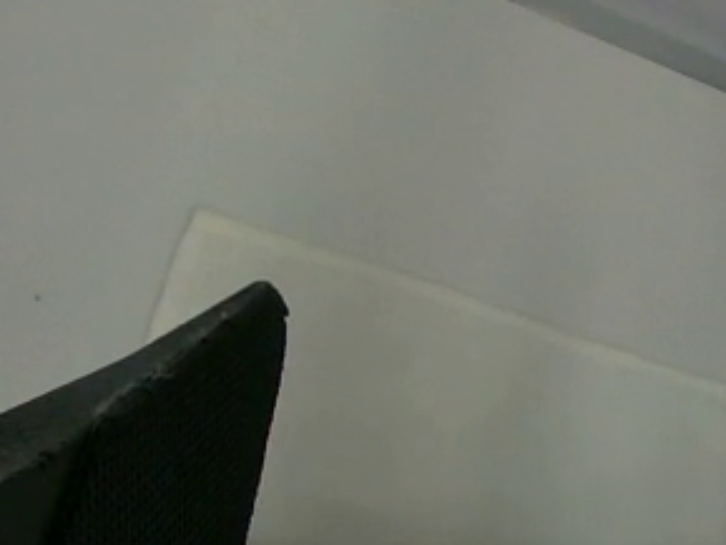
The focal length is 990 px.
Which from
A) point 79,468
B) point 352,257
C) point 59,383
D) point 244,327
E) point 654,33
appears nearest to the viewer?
point 79,468

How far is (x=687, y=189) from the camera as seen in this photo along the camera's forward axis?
1.788 ft

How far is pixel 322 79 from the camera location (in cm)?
50.5

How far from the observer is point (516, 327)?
491mm

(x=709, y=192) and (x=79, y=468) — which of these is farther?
(x=709, y=192)

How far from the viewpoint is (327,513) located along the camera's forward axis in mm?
442

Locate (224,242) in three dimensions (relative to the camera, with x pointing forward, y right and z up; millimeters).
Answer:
(466, -61, 15)

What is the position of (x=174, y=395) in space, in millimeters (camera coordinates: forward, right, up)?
(111, -19, -13)

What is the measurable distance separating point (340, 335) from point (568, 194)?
15.0 cm

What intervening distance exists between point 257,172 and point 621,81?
8.75 inches

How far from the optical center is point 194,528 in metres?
0.118

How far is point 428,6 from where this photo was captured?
535mm

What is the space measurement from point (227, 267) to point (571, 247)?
177mm

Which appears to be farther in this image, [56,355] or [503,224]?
[503,224]

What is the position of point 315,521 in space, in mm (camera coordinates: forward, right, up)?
(440, -19, -105)

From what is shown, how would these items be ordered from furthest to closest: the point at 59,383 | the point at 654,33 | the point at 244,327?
the point at 654,33 > the point at 59,383 > the point at 244,327

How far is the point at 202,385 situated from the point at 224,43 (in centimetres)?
40.1

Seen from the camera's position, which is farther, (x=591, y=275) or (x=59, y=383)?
(x=591, y=275)

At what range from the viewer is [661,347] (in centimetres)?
50.9

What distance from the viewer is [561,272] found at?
507mm

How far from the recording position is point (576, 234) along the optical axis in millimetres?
516

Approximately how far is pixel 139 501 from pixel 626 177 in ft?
1.543

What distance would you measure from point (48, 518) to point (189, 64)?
0.425m
